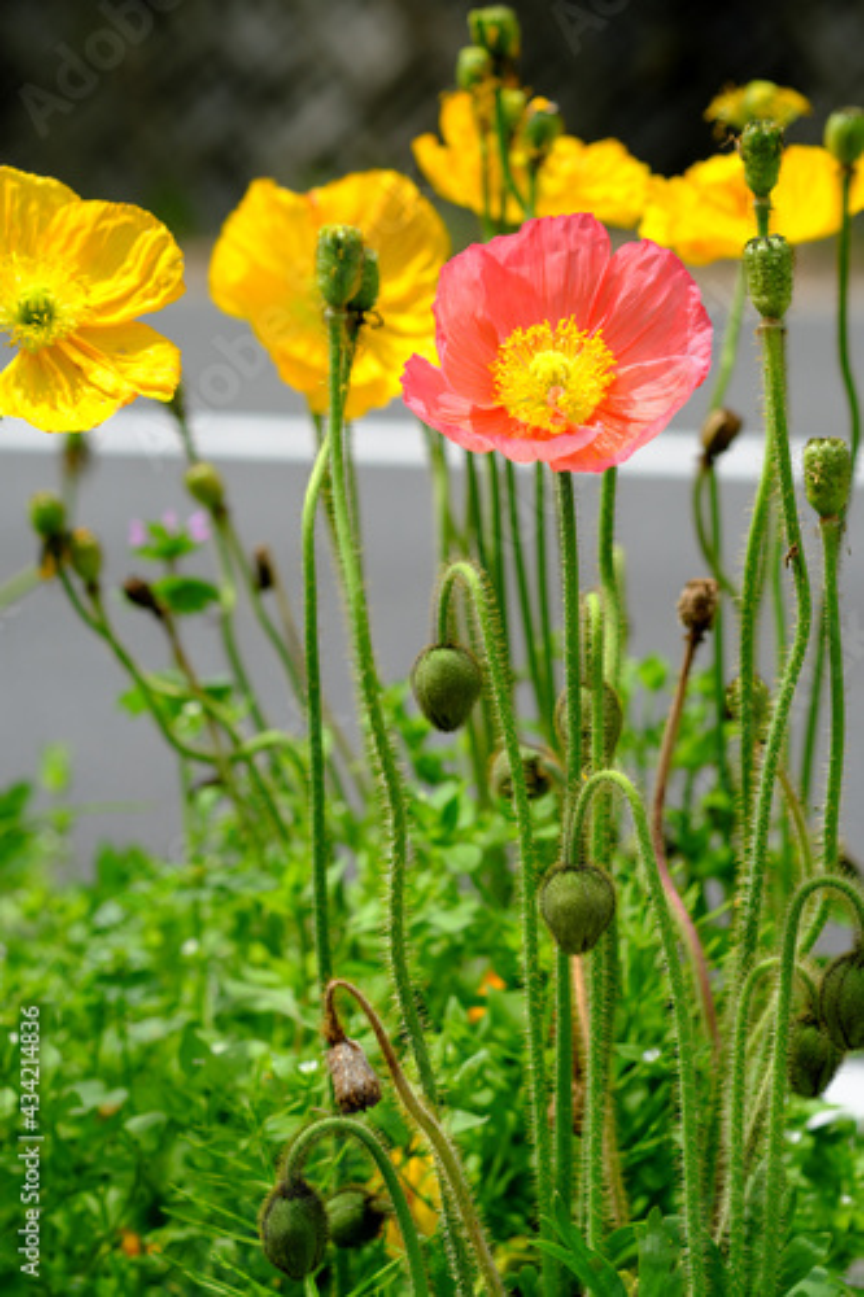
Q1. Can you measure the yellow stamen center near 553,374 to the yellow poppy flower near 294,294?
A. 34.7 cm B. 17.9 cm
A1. B

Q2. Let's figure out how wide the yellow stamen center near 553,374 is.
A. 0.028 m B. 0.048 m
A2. A

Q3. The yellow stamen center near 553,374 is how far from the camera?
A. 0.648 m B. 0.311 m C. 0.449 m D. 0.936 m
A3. A

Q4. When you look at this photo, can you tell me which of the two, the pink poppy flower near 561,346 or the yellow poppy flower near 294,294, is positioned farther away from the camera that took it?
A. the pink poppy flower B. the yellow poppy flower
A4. B

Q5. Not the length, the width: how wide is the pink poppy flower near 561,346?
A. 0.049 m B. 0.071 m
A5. B

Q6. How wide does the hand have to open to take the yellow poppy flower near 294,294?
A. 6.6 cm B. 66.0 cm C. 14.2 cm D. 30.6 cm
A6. A

